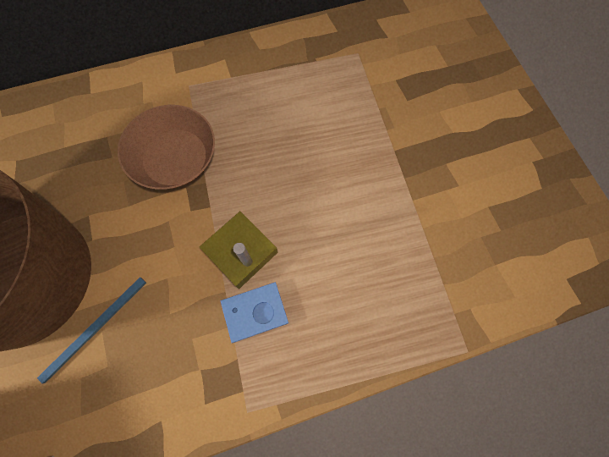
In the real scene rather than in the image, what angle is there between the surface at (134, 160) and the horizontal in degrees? 59
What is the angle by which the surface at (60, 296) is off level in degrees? 83
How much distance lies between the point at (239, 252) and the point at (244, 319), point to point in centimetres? 10
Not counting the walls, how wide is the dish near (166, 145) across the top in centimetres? 12
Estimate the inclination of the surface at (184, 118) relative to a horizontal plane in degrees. 60
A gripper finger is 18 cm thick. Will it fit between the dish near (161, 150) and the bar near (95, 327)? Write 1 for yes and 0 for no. 0
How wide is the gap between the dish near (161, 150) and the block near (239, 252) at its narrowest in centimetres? 7
